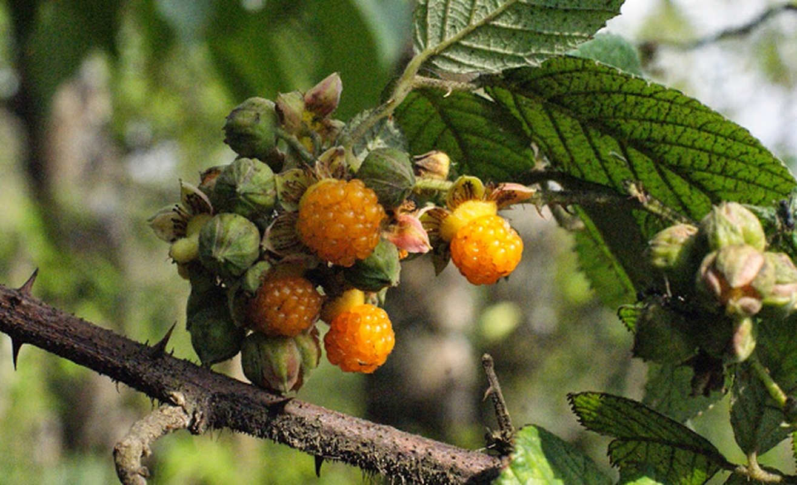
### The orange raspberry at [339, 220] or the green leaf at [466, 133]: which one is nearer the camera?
orange raspberry

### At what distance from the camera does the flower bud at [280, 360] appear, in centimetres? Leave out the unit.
15.2

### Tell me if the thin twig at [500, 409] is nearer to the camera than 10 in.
yes

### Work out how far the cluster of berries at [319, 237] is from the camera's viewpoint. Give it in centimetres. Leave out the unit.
14.9

